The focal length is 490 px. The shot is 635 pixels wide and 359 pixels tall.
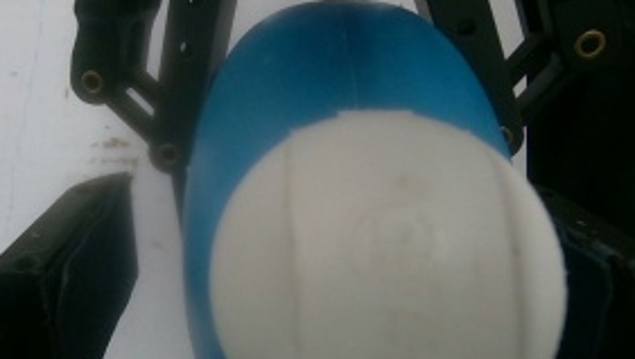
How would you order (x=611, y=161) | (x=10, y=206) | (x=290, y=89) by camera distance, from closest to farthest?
(x=290, y=89) → (x=10, y=206) → (x=611, y=161)

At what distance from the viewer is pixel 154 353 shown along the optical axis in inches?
10.40

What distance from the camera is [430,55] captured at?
73 millimetres

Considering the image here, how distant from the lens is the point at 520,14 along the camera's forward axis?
8.9 centimetres

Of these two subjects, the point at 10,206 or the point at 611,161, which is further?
the point at 611,161

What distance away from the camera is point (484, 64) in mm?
84

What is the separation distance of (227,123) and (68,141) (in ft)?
0.822

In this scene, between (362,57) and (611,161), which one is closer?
(362,57)

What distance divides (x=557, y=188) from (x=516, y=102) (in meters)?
0.338

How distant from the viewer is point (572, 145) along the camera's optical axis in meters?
0.390

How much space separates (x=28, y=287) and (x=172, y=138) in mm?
36

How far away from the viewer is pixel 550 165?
393 millimetres

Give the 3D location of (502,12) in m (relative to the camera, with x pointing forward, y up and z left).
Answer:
(0.303, 0.098, -0.107)

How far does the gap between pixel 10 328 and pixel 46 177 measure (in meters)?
0.235

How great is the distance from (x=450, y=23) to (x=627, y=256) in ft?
0.154

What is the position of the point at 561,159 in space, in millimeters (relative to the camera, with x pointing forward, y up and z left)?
(392, 15, -180)

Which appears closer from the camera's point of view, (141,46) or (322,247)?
(322,247)

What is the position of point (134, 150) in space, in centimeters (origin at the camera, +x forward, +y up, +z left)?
(28.5, 1.8, 11.1)

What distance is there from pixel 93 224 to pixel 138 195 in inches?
7.64

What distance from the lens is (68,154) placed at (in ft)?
0.929

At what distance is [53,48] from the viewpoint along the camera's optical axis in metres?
0.296

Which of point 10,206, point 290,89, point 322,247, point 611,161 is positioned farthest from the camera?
point 611,161

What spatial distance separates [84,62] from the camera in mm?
84
